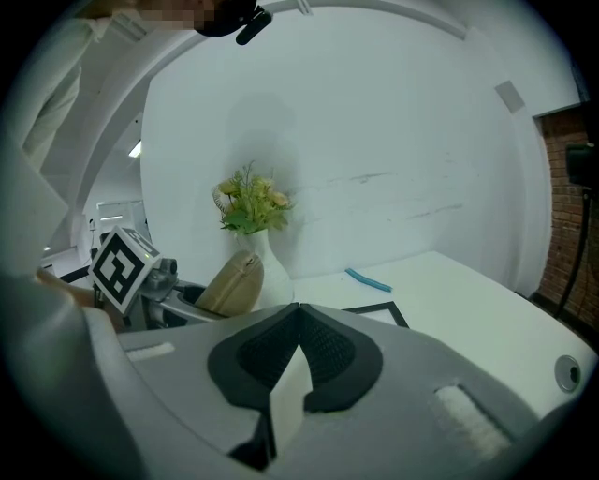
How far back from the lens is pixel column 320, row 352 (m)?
That's 0.071 m.
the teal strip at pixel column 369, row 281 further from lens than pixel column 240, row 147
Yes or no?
No
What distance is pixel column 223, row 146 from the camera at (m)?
I'd estimate 0.395 m.
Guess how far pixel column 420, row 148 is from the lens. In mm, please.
Roughly 332 mm.
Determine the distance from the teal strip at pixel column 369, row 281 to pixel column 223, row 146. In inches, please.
They're about 23.9 in apart.
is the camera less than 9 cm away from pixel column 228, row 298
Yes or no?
No
